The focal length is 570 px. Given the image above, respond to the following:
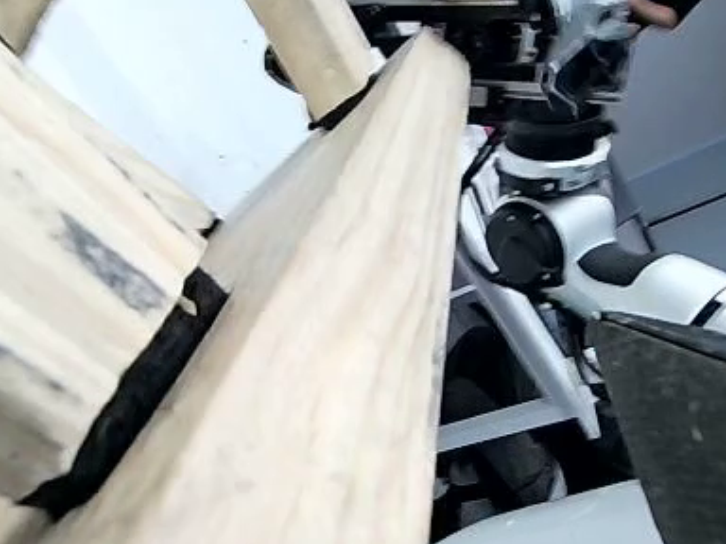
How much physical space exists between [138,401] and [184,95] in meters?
0.447

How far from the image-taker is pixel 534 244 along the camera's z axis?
44.3cm

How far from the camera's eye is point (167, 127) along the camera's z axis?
41.6 cm

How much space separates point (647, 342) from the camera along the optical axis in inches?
3.30

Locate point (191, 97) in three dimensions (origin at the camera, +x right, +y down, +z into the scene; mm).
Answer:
(-138, -140, 460)

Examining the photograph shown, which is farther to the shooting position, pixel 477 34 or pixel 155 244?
pixel 477 34

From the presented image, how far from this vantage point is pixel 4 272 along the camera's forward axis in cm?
4.4

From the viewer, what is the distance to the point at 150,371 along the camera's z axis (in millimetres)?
52

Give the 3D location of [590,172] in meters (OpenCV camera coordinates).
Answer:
(0.159, -0.069, 0.417)

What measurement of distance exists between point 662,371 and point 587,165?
0.361 m

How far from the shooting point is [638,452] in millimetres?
87

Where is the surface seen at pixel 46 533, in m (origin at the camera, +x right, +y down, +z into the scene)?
(-0.028, 0.023, 0.049)

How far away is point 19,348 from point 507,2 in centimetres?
22.7

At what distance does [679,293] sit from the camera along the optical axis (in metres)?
0.397

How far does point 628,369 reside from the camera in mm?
89

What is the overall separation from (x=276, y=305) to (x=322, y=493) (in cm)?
2.0

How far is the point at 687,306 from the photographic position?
39.1 cm

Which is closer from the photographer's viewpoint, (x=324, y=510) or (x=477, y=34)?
(x=324, y=510)
